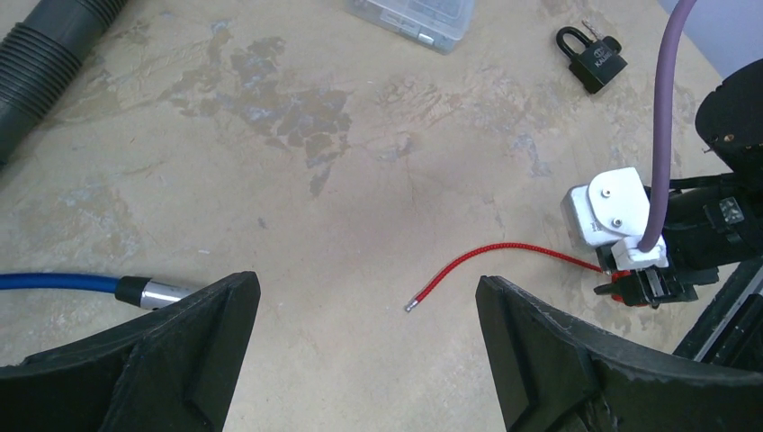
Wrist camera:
The black hose at (46, 47) is to the right of the end effector, true? Yes or no? no
Along the gripper's pointing direction, how far is the fingertip plane from the black hose at (46, 47)? Roughly 221 millimeters ahead of the tips.
